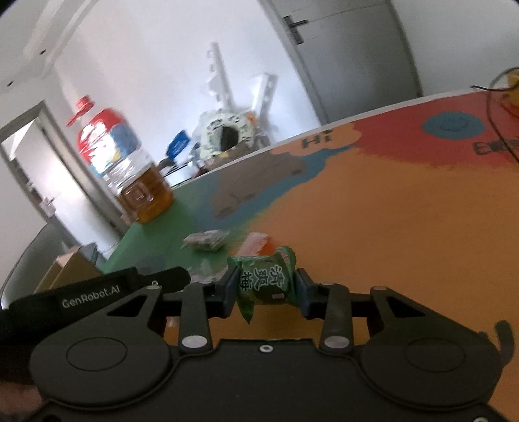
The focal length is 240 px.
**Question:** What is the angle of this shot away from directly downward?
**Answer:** approx. 59 degrees

